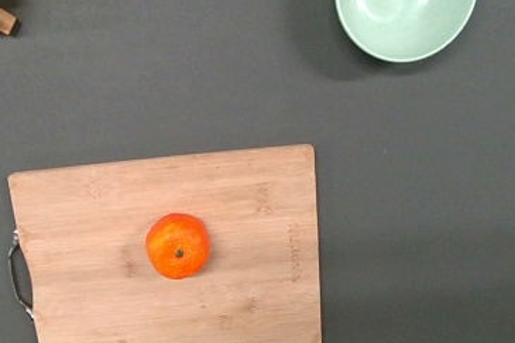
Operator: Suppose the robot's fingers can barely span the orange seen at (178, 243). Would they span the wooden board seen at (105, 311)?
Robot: no
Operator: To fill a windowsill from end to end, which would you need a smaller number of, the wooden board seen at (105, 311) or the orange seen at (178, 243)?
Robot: the wooden board
